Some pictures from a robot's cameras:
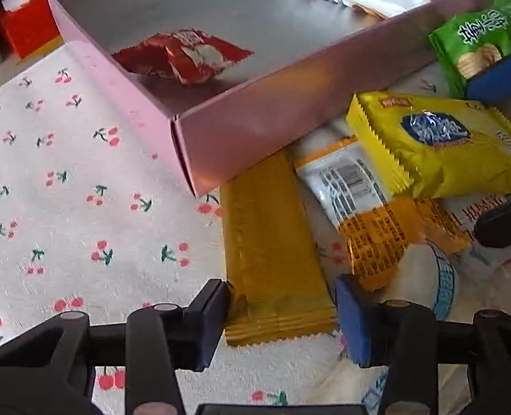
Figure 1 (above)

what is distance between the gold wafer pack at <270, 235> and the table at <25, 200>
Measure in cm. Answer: 13.7 cm.
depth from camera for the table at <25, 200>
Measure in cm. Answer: 20.9 cm.
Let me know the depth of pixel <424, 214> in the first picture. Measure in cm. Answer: 16.5 cm.
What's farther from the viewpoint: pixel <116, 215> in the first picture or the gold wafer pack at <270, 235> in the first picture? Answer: Pixel <116, 215> in the first picture.
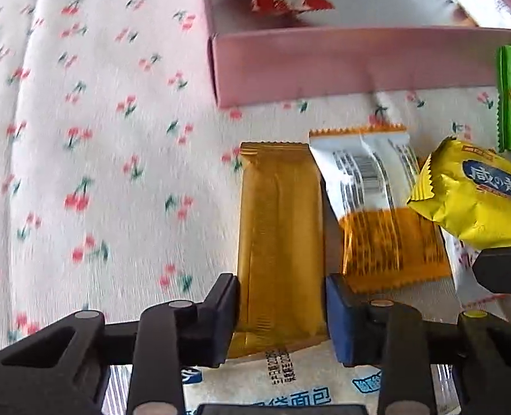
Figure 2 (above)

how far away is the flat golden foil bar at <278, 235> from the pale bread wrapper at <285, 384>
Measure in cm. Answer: 5.8 cm.
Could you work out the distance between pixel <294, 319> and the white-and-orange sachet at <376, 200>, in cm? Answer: 6.0 cm.
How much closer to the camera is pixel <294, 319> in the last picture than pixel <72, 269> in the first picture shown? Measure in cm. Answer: 3.6 cm.
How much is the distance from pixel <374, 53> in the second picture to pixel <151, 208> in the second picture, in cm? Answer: 12.7 cm.
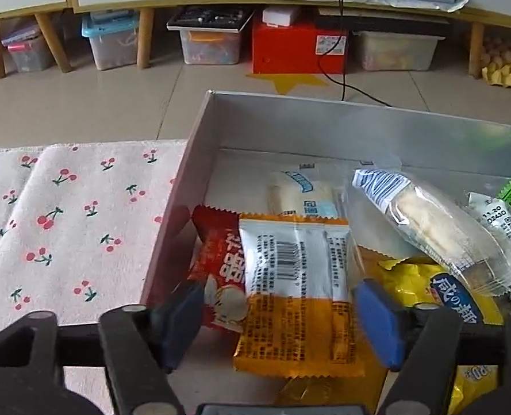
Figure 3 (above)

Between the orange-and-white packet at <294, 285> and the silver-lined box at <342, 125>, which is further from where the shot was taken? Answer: The silver-lined box.
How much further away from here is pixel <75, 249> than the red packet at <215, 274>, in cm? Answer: 4.9 cm.
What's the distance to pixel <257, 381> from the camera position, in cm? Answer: 17.9 cm.
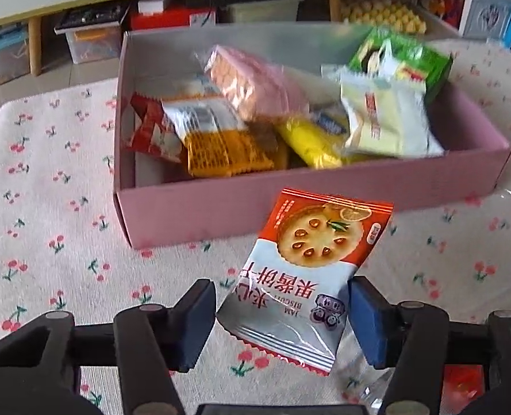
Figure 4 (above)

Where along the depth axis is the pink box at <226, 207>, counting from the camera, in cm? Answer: 22.8 cm.
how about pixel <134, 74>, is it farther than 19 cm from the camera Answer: Yes.
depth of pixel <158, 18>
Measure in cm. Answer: 99.8 cm.
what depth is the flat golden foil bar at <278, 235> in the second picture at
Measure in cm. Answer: 16.4 cm.
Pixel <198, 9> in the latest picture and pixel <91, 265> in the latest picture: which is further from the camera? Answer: Pixel <198, 9> in the latest picture.
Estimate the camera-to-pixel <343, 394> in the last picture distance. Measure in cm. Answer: 18.3 cm.
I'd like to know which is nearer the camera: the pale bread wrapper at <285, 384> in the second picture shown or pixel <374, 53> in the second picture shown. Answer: The pale bread wrapper at <285, 384> in the second picture shown.
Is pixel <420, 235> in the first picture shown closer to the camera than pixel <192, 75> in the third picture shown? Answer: Yes.
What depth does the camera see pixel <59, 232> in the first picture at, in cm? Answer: 19.6 cm.
